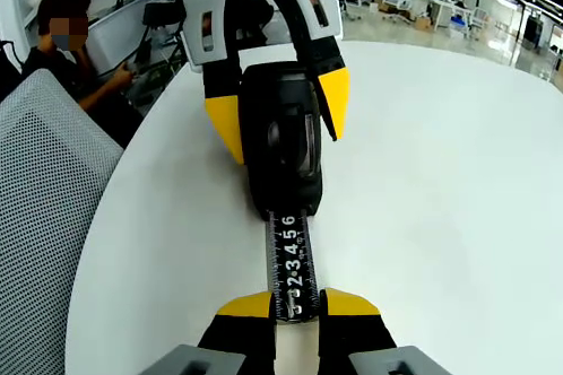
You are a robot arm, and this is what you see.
Query: What's the tape measure's width in cm?
Result: About 2.3 cm across.
Query: I want to know how far the tape measure is from the camera. Use cm.
Result: The tape measure sits about 11.4 cm away.
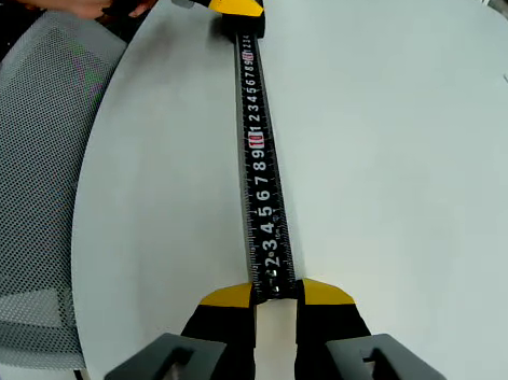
Query: I want to know how far the tape measure is from the camera. Use cm.
Result: The tape measure sits about 10.8 cm away.
